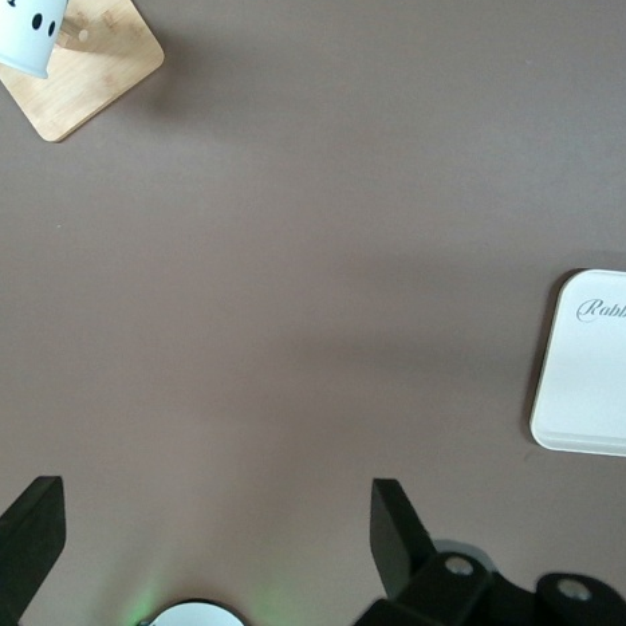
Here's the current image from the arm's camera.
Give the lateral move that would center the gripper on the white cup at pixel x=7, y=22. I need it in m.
left by 0.13m
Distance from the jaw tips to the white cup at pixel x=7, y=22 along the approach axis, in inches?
6in
